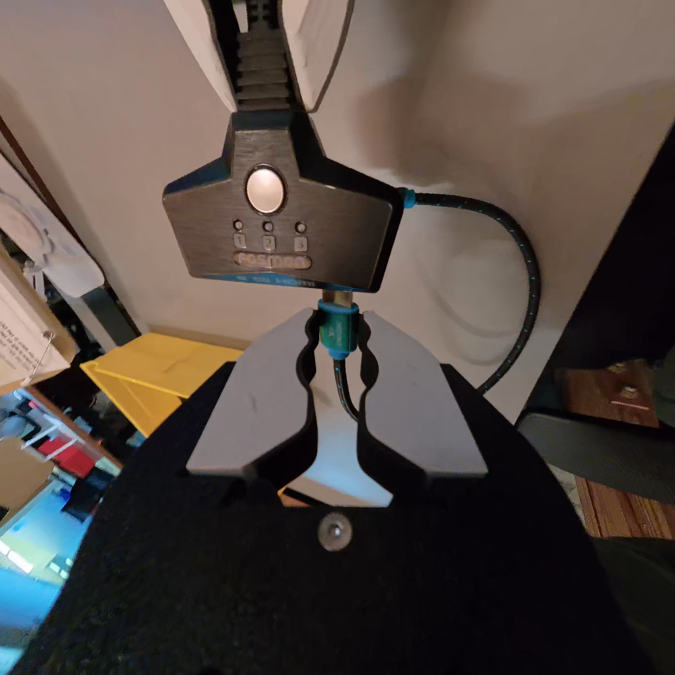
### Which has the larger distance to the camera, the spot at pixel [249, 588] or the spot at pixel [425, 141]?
spot at pixel [425, 141]

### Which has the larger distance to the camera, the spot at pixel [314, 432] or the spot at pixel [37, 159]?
spot at pixel [37, 159]

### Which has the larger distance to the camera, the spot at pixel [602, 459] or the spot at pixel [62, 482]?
spot at pixel [62, 482]

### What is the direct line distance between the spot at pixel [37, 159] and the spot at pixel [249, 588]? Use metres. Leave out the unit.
0.510

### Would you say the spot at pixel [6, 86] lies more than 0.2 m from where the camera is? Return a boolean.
True

